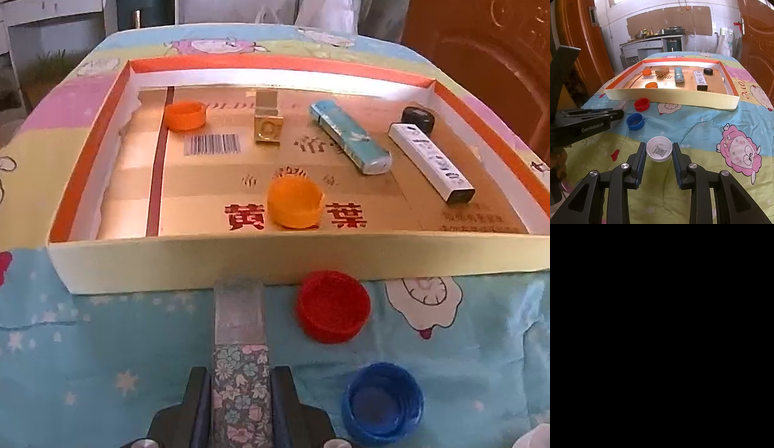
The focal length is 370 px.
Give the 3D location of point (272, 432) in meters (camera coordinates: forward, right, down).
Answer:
(0.097, 0.000, 0.062)

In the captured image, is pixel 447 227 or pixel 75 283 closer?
pixel 75 283

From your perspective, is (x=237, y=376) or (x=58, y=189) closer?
(x=237, y=376)

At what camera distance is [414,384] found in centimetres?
12.0

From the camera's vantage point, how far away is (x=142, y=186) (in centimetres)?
19.9

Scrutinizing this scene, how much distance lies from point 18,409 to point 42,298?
53 mm

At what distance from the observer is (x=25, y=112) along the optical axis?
1538 millimetres

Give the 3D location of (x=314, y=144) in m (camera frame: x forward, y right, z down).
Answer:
(0.246, 0.028, -0.055)

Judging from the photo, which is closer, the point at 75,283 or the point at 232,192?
the point at 75,283

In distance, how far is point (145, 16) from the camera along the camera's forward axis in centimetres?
144.4

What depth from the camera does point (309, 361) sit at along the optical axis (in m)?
0.134

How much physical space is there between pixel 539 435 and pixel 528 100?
0.731 metres

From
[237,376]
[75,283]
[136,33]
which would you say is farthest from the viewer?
[136,33]

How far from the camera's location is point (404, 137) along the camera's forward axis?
252mm

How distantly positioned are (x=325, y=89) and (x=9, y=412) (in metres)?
0.341

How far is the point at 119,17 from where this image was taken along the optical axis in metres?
1.419

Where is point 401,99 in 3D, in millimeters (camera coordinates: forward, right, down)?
(342, 128, -130)

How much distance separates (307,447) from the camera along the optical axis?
0.074 metres

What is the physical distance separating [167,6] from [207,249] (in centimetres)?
173.4

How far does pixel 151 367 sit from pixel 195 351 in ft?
0.060

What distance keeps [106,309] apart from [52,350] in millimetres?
30

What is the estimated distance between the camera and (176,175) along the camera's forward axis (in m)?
0.207

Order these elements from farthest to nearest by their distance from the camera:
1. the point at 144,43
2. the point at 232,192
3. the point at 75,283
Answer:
the point at 144,43, the point at 232,192, the point at 75,283
